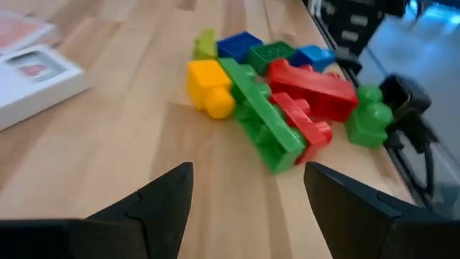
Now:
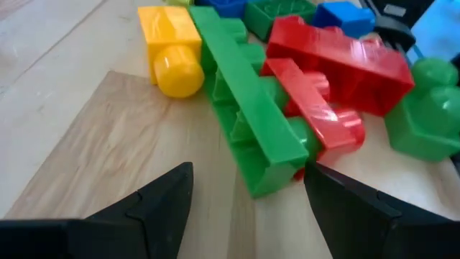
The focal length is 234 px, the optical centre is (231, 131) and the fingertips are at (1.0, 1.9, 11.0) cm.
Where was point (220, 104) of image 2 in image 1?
[245, 120]
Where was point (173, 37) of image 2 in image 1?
[216, 82]
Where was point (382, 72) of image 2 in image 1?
[339, 96]
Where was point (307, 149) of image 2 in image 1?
[303, 144]
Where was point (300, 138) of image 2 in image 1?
[297, 138]
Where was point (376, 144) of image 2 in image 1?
[340, 139]
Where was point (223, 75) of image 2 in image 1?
[251, 104]
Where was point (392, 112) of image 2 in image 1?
[347, 119]
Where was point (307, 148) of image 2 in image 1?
[303, 144]
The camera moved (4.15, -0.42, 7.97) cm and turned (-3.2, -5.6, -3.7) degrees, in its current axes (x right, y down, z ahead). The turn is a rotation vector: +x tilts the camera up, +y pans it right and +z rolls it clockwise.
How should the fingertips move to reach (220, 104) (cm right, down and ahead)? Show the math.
Same point in image 1: (245, 120)
Lens distortion: small
Corrected for the turn = (245, 120) rotated by (3.2, 5.6, 3.7) degrees = (269, 108)
Parallax in x = 269 − 220 = 49 px
Pixels from centre = 269 − 231 = 38 px
Depth = (focal length × move right − pixels from centre × move ahead) ÷ parallax = (234 × 4.15 − 38 × 7.97) ÷ 49 = (971.1 − 302.86) ÷ 49 = 668.24 ÷ 49 = 13.6 cm
Right of the camera = (x − centre x) × depth ÷ focal length = (220 − 231) × 13.6 ÷ 234 = -0.6 cm
Down from the camera = (y − centre y) × depth ÷ focal length = (104 − 131) × 13.6 ÷ 234 = -1.6 cm
From the fingertips = (right, down, depth) − fingertips = (-0.6, -1.6, 13.6) − (1.0, 1.9, 11.0) = (-1.6, -3.5, 2.6) cm
Would the fingertips close on that exact spot? no
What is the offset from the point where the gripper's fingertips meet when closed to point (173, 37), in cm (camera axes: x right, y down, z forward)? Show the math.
Same point in image 1: (216, 82)
Lens distortion: small
Corrected for the turn = (216, 82) rotated by (3.2, 5.6, 3.7) degrees = (242, 68)
Parallax in x = 242 − 173 = 69 px
Pixels from centre = 242 − 231 = 11 px
Depth = (focal length × move right − pixels from centre × move ahead) ÷ parallax = (234 × 4.15 − 11 × 7.97) ÷ 69 = (971.1 − 87.67) ÷ 69 = 883.43 ÷ 69 = 12.8 cm
Right of the camera = (x − centre x) × depth ÷ focal length = (173 − 231) × 12.8 ÷ 234 = -3.2 cm
Down from the camera = (y − centre y) × depth ÷ focal length = (37 − 131) × 12.8 ÷ 234 = -5.1 cm
From the fingertips = (right, down, depth) − fingertips = (-3.2, -5.1, 12.8) − (1.0, 1.9, 11.0) = (-4.2, -7.0, 1.8) cm
Would the fingertips close on that exact spot? no
